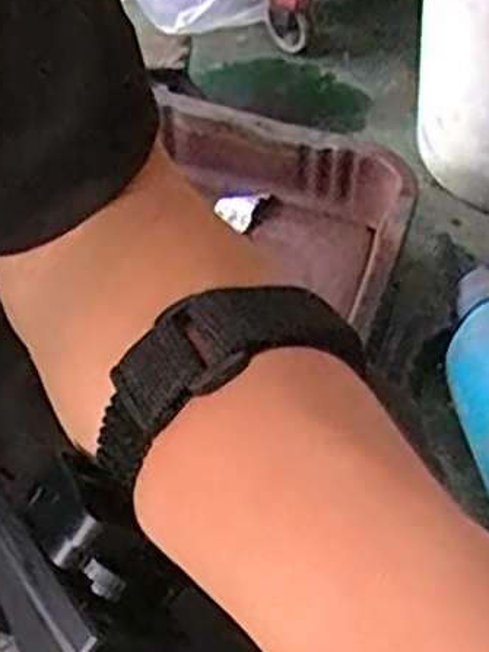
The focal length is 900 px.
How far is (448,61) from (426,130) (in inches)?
4.32

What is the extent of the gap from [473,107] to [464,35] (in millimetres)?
85

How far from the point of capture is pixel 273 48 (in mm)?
1216

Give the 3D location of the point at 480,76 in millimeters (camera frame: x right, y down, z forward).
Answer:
(229, -237, 883)

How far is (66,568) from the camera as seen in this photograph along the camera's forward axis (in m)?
0.205

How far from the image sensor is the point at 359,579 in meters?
0.150

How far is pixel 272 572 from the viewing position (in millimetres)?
170

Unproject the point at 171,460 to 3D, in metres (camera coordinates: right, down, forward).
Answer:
(-0.016, 0.030, 0.200)

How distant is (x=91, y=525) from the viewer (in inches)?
7.98

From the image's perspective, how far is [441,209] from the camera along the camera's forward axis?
41.41 inches

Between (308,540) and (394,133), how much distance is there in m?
1.029

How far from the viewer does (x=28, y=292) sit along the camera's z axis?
26.5 cm

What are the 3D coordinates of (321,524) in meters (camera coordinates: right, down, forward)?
(0.014, 0.037, 0.163)

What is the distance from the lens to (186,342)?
20.8 centimetres

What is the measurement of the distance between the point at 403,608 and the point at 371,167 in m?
0.816

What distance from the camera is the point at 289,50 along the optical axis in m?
1.195
